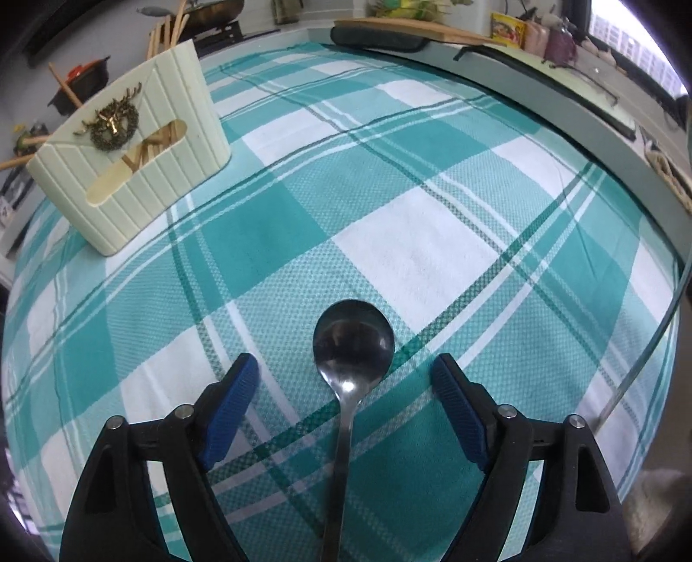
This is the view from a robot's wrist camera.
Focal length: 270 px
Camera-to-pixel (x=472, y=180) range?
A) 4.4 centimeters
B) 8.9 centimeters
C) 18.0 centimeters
C)
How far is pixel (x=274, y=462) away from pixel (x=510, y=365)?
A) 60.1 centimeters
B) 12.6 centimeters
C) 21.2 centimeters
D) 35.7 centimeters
B)
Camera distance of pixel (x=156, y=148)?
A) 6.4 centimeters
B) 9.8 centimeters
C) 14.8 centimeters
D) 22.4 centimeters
C)
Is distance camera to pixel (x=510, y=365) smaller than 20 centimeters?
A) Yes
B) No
A)
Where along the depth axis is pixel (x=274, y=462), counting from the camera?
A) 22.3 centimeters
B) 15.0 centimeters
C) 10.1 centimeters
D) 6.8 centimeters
C)
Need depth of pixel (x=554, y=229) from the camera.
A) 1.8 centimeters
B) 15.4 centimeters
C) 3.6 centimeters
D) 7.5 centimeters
B)
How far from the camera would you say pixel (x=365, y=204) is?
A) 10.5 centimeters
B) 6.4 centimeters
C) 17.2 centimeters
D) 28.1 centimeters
C)
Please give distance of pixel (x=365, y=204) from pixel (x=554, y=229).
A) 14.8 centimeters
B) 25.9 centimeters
A)
